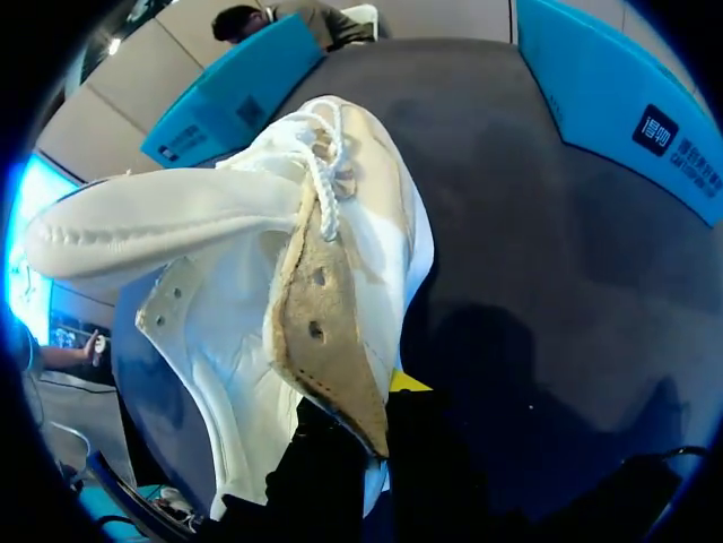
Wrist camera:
camera to point (486, 137) distance pls
1: 0.10 m 2: 0.18 m
Answer: 2
Give me the depth of point (468, 178).
1: 0.10 m 2: 0.18 m 3: 0.06 m
Answer: 2
Now determine: point (449, 192) or point (425, 375), which is farther from the camera?
1: point (449, 192) 2: point (425, 375)
Answer: 1
Which is nearer to us in this shot, point (467, 223) or point (366, 450)?
1: point (366, 450) 2: point (467, 223)
Answer: 1
Work out how far point (453, 277) is from the camera's viewpoint.
1: 0.33 m 2: 0.16 m 3: 0.69 m 4: 1.44 m
Answer: 2
Now find how far point (366, 450) is from point (486, 137).
1: 0.37 m 2: 0.25 m 3: 0.55 m 4: 0.81 m
Answer: 2
